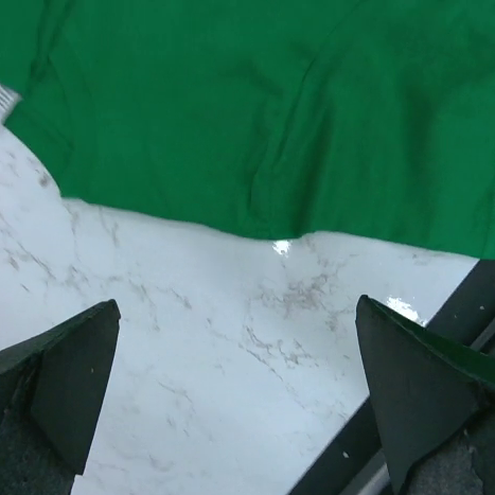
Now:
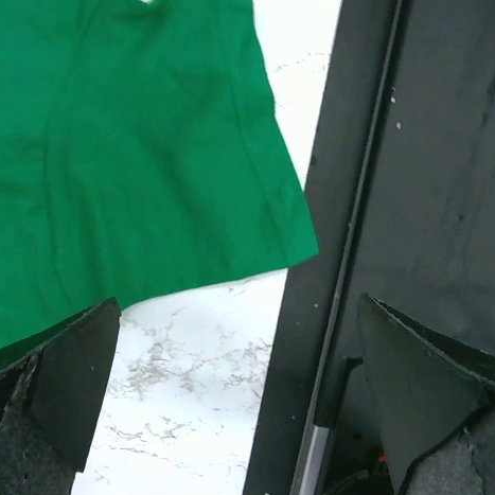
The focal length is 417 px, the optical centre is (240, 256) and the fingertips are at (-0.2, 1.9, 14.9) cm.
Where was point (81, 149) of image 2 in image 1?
[344, 73]
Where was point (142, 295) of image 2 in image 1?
[334, 226]
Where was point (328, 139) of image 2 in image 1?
out of view
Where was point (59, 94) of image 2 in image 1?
[351, 12]
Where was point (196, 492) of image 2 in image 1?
[291, 418]
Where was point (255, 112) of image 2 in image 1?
out of view
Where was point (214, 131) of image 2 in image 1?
[480, 101]
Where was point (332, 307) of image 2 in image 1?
out of view
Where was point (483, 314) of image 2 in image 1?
out of view
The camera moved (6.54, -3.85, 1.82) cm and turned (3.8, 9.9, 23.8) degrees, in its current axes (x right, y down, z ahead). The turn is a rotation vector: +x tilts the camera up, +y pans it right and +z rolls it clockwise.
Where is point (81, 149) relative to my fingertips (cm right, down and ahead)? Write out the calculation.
Same point in image 1: (344, 73)
Lens distortion: small
With the camera's turn undone = (344, 73) rotated by (-3.8, -9.9, -23.8) degrees = (197, 96)
Shift in x = 197 − 81 = 116 px
Pixels from centre = 197 − 240 = -43 px
Depth = (focal length × move right − pixels from centre × move ahead) ÷ shift = (417 × 6.54 − (-43) × 1.82) ÷ 116 = (2727.18 − (-78.26)) ÷ 116 = 2805.44 ÷ 116 = 24.2 cm
Right of the camera = (x − centre x) × depth ÷ focal length = (81 − 240) × 24.2 ÷ 417 = -9.2 cm
Down from the camera = (y − centre y) × depth ÷ focal length = (149 − 256) × 24.2 ÷ 417 = -6.2 cm
From the fingertips = (right, down, depth) − fingertips = (-9.2, -6.2, 24.2) − (-0.2, 1.9, 14.9) = (-9.0, -8.1, 9.3) cm
If I closed now, would that point be between the fingertips? no
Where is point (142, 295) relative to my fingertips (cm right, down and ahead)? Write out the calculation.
Same point in image 1: (334, 226)
Lens distortion: small
With the camera's turn undone = (334, 226) rotated by (-3.8, -9.9, -23.8) degrees = (248, 233)
Shift in x = 248 − 142 = 106 px
Pixels from centre = 248 − 240 = 8 px
Depth = (focal length × move right − pixels from centre × move ahead) ÷ shift = (417 × 6.54 − 8 × 1.82) ÷ 106 = (2727.18 − 14.56) ÷ 106 = 2712.62 ÷ 106 = 25.6 cm
Right of the camera = (x − centre x) × depth ÷ focal length = (142 − 240) × 25.6 ÷ 417 = -6.0 cm
Down from the camera = (y − centre y) × depth ÷ focal length = (295 − 256) × 25.6 ÷ 417 = 2.4 cm
From the fingertips = (right, down, depth) − fingertips = (-6.0, 2.4, 25.6) − (-0.2, 1.9, 14.9) = (-5.8, 0.5, 10.7) cm
If I closed now, would that point be between the fingertips? no
